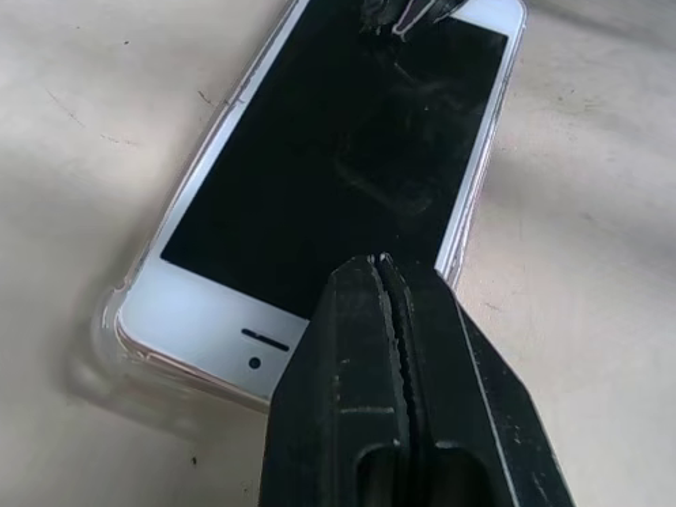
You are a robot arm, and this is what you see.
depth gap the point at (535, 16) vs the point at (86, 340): 2.1 inches.
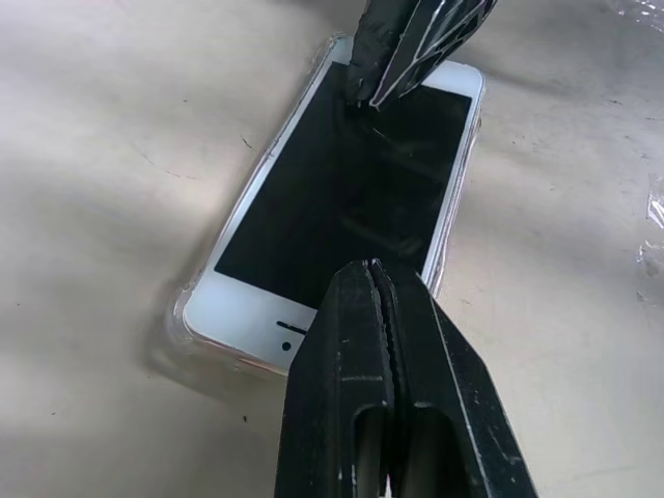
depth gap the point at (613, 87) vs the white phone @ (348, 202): 1.8 inches.
